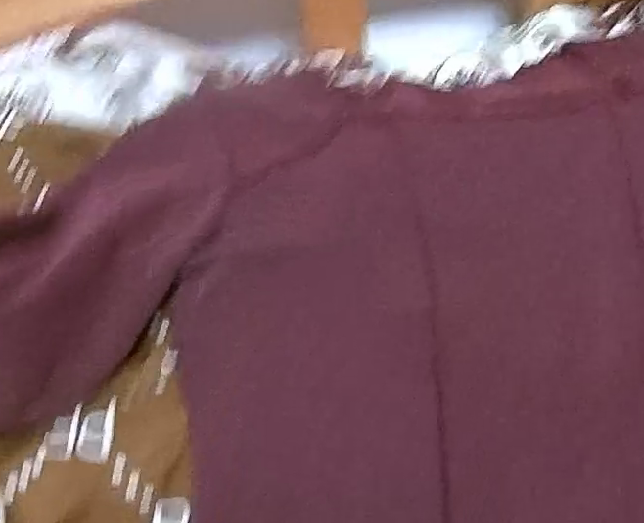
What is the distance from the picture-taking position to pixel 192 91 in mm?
515

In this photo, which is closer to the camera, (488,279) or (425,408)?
(425,408)

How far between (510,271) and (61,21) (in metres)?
0.393

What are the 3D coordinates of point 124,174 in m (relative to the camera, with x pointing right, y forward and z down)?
(-0.119, 0.424, -0.054)

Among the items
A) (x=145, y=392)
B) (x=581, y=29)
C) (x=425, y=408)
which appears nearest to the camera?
(x=425, y=408)

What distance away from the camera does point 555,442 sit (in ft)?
0.948

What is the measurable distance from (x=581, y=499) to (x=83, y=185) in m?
0.316

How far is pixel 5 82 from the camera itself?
1.525 ft

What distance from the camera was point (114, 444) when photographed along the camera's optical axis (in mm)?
322

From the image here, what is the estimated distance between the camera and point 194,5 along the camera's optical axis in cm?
55.5

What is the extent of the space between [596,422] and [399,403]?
0.286 feet

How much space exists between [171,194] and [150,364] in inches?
4.10

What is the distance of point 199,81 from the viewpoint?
1.726 ft

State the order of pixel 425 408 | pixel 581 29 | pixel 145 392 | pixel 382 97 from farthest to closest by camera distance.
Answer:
pixel 581 29 → pixel 382 97 → pixel 145 392 → pixel 425 408

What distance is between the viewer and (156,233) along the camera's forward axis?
391mm

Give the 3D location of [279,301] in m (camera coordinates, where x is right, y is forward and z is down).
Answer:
(-0.021, 0.359, 0.019)

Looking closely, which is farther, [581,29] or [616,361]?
[581,29]

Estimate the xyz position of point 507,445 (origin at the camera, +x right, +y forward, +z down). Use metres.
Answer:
(0.077, 0.291, 0.077)

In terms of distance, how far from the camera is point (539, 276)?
35.7cm

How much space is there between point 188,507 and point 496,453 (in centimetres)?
13.4

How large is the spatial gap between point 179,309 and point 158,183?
0.088 m

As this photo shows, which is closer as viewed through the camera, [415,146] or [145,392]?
[145,392]

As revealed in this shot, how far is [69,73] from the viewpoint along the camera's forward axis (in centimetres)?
49.2
